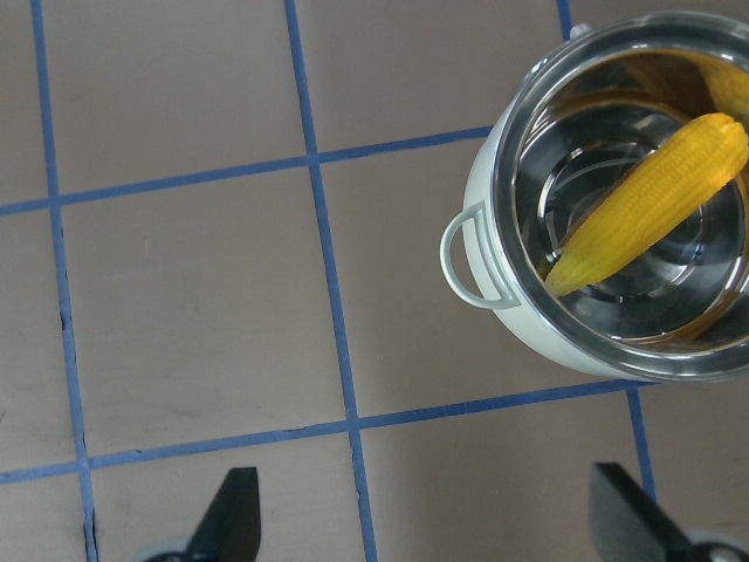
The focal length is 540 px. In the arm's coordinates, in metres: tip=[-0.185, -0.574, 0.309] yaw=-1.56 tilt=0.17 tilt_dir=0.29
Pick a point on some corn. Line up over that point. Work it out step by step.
Corn: pixel (698, 160)
Going straight down, the gripper lands at: (409, 368)
Error right in the picture ≈ 0.206 m
Error up in the picture ≈ 0.153 m
Picture right, in the arm's axes = (cos(yaw), sin(yaw)) = (cos(-1.56), sin(-1.56)) = (0.011, -1.000)
Picture up, in the arm's axes = (-sin(yaw), cos(yaw)) = (1.000, 0.011)
Move = error right * picture right + error up * picture up = 0.206 * (0.011, -1.000) + 0.153 * (1.000, 0.011) = (0.155, -0.204) m
Target = tip + move = (-0.185, -0.574) + (0.155, -0.204) = (-0.030, -0.778) m
Length of the move = sqrt(0.155^2 + (-0.204)^2) = 0.256 m
Lined up to begin with (within 0.02 m)? 0.256 >= 0.02, so no
